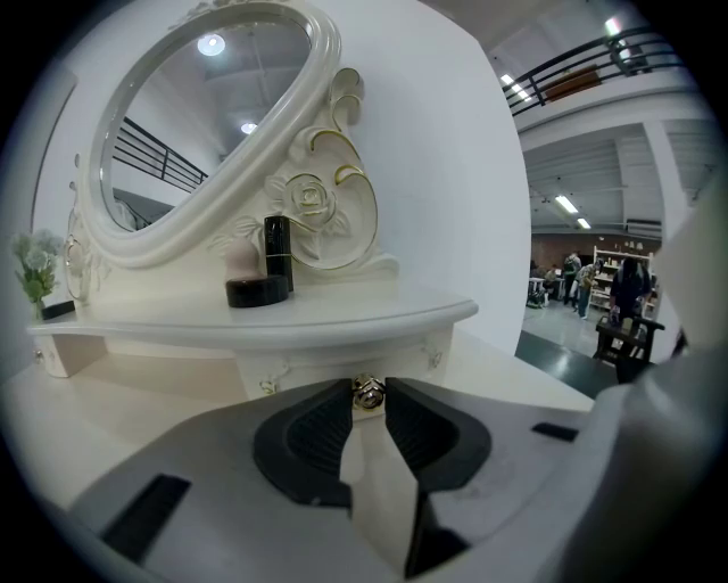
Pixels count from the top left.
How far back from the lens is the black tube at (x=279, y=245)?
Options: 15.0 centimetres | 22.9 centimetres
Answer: 15.0 centimetres
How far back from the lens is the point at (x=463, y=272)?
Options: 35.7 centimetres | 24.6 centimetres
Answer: 35.7 centimetres
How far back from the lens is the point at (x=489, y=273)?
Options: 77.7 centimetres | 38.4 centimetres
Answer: 38.4 centimetres
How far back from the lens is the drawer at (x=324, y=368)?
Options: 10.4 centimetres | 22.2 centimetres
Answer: 10.4 centimetres
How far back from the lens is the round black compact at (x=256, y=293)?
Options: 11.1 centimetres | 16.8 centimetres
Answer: 11.1 centimetres
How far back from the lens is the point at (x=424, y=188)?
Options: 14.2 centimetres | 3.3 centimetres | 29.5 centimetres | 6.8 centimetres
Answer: 29.5 centimetres
